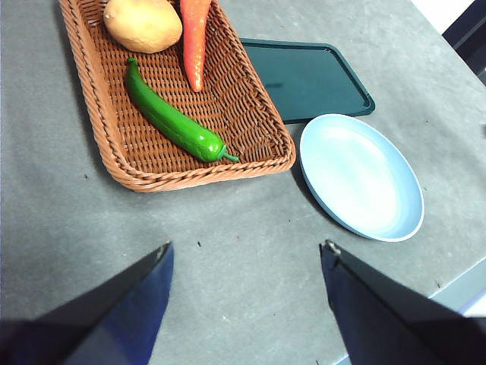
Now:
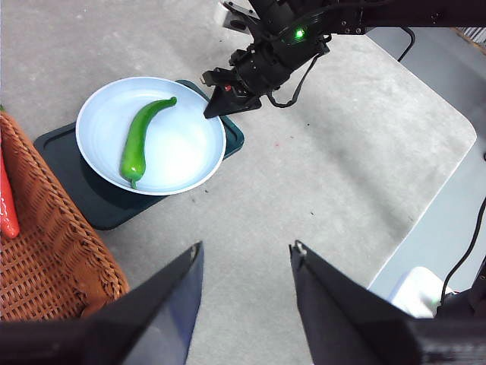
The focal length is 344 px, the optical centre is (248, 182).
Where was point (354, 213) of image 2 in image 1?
[462, 202]
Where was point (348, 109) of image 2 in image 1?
[462, 122]
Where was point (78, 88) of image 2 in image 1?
[248, 17]
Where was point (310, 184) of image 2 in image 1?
[426, 163]
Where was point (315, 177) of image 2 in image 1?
[431, 160]
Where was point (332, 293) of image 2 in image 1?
on the gripper
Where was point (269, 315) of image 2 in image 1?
[385, 247]
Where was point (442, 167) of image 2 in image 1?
out of view
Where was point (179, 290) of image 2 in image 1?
on the gripper
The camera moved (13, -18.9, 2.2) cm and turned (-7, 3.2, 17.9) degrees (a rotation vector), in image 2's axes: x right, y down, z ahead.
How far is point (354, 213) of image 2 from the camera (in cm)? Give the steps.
Same point in image 1: (462, 202)
Lens distortion: small
Without the rotation = (462, 202) rotated by (7, -3.2, -17.9) degrees = (428, 98)
Shift in y = 98 − 213 = -115 px
Pixels from centre = 98 − 182 = -84 px
Depth = (focal length × move down − pixels from centre × move ahead) / shift = (344 × (-18.9) − (-84) × 2.2) / (-115) = (-6501.6 − (-184.8)) / (-115) = -6316.8 / (-115) = 54.9 cm
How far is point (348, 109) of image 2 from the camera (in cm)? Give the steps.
Same point in image 1: (462, 122)
Lens distortion: small
Without the rotation = (462, 122) rotated by (7, -3.2, -17.9) degrees = (409, 19)
Shift in y = 19 − 109 = -90 px
Pixels from centre = 19 − 182 = -163 px
Depth = (focal length × move down − pixels from centre × move ahead) / shift = (344 × (-18.9) − (-163) × 2.2) / (-90) = (-6501.6 − (-358.6)) / (-90) = -6143 / (-90) = 68.3 cm
